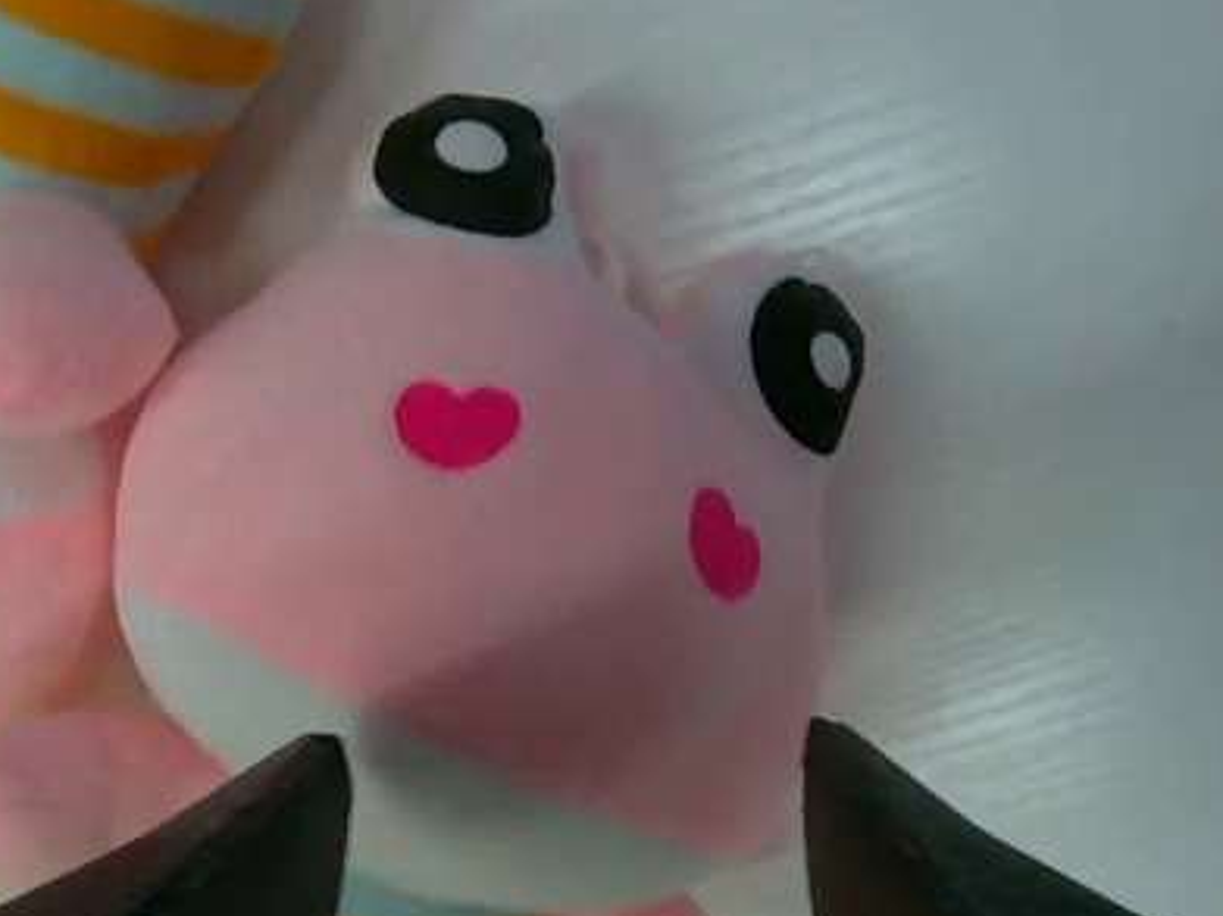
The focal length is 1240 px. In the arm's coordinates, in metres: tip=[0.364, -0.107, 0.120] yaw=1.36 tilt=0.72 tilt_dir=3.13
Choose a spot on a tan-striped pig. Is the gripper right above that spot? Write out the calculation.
Tan-striped pig: pixel (517, 589)
Going straight down, the gripper lands at: (596, 725)
Offset right in the picture: about -0.010 m
Offset up in the picture: about 0.018 m
Picture right, in the arm's axes = (cos(yaw), sin(yaw)) = (cos(1.36), sin(1.36)) = (0.209, 0.978)
Picture up, in the arm's axes = (-sin(yaw), cos(yaw)) = (-0.978, 0.209)
Move = offset right * picture right + offset up * picture up = -0.010 * (0.209, 0.978) + 0.018 * (-0.978, 0.209) = (-0.020, -0.006) m
Target = tip + move = (0.364, -0.107) + (-0.020, -0.006) = (0.344, -0.113) m
Length of the move = sqrt((-0.020)^2 + (-0.006)^2) = 0.021 m
Lined up (within 0.02 m)? 0.021 >= 0.02, so no
